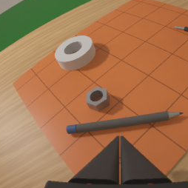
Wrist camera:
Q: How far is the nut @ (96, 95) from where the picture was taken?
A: 10 in
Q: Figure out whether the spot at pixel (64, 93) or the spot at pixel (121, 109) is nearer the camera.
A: the spot at pixel (121, 109)
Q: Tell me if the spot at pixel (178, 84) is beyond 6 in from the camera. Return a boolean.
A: true
